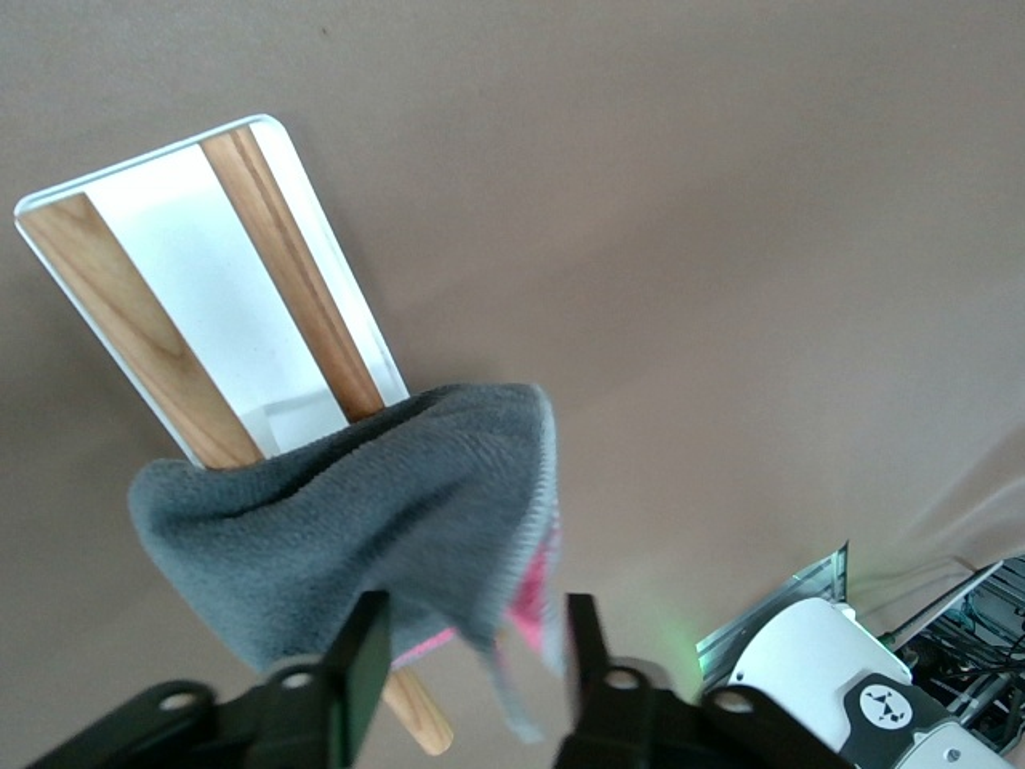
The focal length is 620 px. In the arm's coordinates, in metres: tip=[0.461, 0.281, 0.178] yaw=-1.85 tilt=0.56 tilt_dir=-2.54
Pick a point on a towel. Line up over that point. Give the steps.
Towel: at (425, 503)
Going straight down, the gripper lands at: (478, 626)
Offset right in the image: about -0.002 m
Offset up in the image: about 0.018 m
Image right, in the arm's axes = (cos(yaw), sin(yaw)) = (cos(-1.85), sin(-1.85)) = (-0.276, -0.961)
Image up, in the arm's axes = (-sin(yaw), cos(yaw)) = (0.961, -0.276)
Move = offset right * image right + offset up * image up = -0.002 * (-0.276, -0.961) + 0.018 * (0.961, -0.276) = (0.018, -0.003) m
New position = tip + move = (0.461, 0.281) + (0.018, -0.003) = (0.479, 0.278) m
Distance to move = sqrt(0.018^2 + (-0.003)^2) = 0.018 m
Lined up before moving (within 0.02 m)? 0.018 < 0.02, so yes
